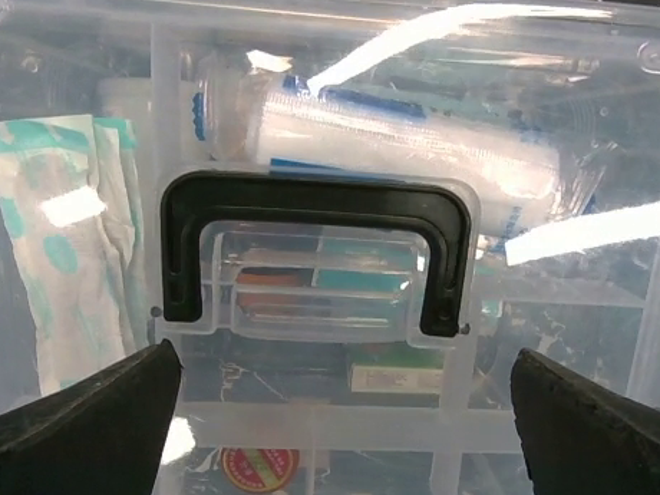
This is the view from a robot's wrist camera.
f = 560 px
Q1. Quick one: the spot at (79,401) or the spot at (164,184), which is farther out from the camera?
A1. spot at (164,184)

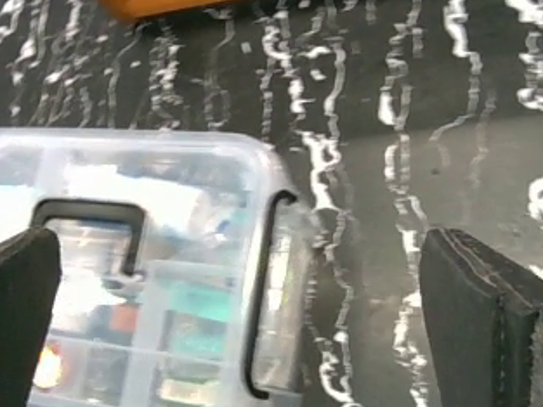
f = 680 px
Q2. Quick one: the spot at (242,366) or the spot at (285,7), which is farther out from the camera?
A2. spot at (285,7)

